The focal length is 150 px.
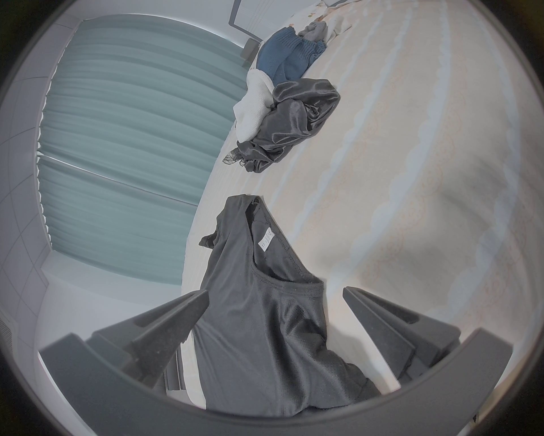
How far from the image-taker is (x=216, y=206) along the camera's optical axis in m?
0.58

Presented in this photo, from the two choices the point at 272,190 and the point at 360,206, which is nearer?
the point at 360,206

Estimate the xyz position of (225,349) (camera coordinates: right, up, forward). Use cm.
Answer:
(-9.5, -26.6, 22.7)

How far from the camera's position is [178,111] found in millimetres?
1032

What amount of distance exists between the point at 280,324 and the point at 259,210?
17.4 cm

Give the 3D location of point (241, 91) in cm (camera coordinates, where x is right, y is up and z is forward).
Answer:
(-29.2, 121.9, 113.6)

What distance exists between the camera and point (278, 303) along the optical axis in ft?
0.52

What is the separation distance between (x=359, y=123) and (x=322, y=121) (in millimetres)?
62

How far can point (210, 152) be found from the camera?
4.484 feet

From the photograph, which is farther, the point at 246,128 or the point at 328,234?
the point at 246,128

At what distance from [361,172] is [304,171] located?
0.08 m

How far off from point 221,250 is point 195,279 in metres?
0.40

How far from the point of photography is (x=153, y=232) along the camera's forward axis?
1569mm

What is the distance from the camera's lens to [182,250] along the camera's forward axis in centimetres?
188.3

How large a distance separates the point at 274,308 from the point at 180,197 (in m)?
1.72

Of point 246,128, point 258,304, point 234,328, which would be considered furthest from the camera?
point 246,128

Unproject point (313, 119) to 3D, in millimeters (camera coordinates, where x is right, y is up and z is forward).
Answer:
(60, 144, 186)

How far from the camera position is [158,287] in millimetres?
1942

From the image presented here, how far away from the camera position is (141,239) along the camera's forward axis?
1535 mm

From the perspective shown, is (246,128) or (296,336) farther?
(246,128)

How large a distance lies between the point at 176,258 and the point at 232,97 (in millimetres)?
2194

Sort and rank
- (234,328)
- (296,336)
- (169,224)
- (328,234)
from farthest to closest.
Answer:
1. (169,224)
2. (234,328)
3. (328,234)
4. (296,336)

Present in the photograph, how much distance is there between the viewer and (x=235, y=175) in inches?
18.04
